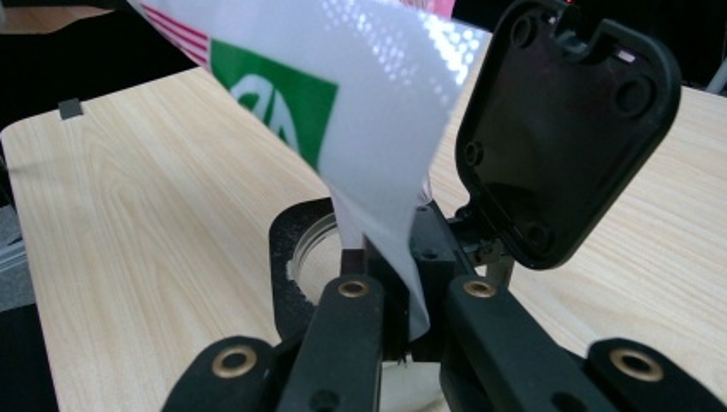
- depth to point (667, 241): 25.0 cm.
- point (177, 376) camera range: 19.4 cm.
- point (35, 321) compared to point (599, 50), nearer: Point (599, 50).
- point (587, 107) compared to point (504, 69), nearer: Point (587, 107).
- depth of point (535, 103): 12.0 cm.
- point (535, 103) distance from point (177, 376): 20.9 cm.
- point (587, 107) distance from point (504, 69): 4.2 cm.
